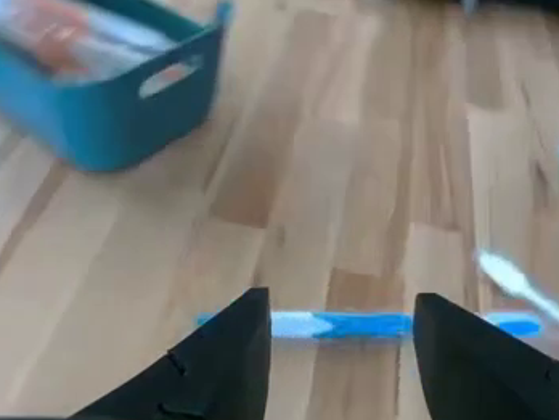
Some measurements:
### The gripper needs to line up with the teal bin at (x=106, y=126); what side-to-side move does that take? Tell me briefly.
From here, 12.2 centimetres left.

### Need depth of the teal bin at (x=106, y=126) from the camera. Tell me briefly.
Maybe 30.4 centimetres.

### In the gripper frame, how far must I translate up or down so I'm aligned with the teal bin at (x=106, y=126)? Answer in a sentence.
Moving 1.0 centimetres up aligns it.

